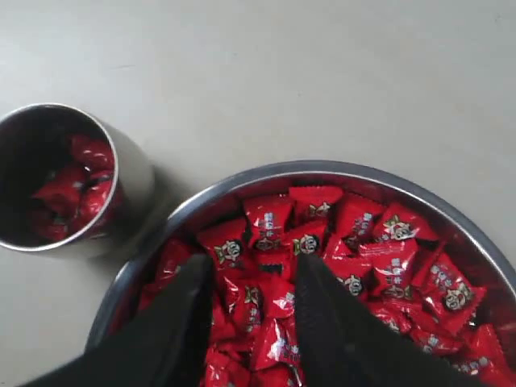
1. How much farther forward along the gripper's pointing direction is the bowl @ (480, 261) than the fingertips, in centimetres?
Estimated 7.7 centimetres.
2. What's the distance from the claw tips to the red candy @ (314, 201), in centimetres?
It measures 10.2 centimetres.
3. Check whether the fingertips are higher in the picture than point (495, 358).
Yes.
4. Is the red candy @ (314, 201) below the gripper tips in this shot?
No.
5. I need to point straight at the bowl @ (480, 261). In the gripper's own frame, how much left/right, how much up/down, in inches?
It's 4.6 inches right and 1.7 inches down.
